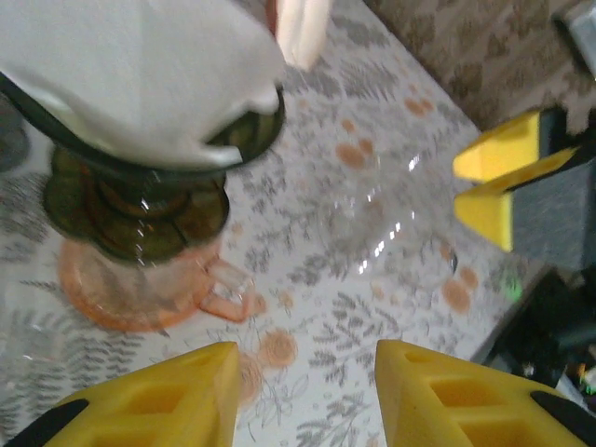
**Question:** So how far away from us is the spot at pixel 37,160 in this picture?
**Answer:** The spot at pixel 37,160 sits about 27.3 cm away.

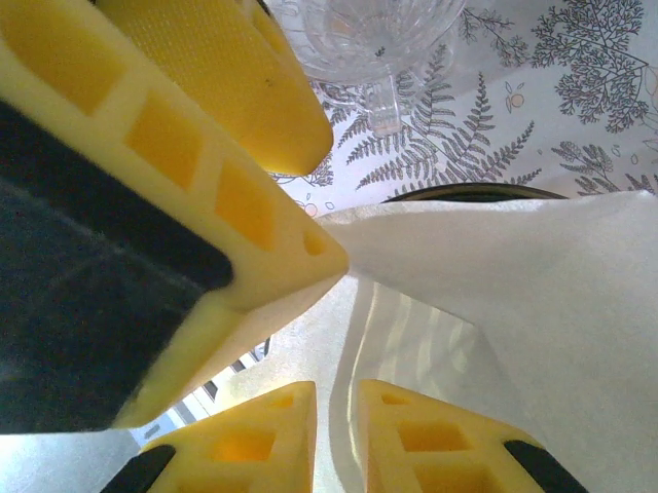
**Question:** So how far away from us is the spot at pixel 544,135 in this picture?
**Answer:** The spot at pixel 544,135 sits about 23.5 cm away.

